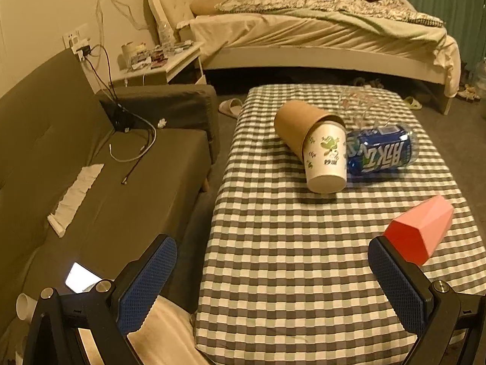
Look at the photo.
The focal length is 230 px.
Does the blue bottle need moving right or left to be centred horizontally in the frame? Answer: left
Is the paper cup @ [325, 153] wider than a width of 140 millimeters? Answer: no
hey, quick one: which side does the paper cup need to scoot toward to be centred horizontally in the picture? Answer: left
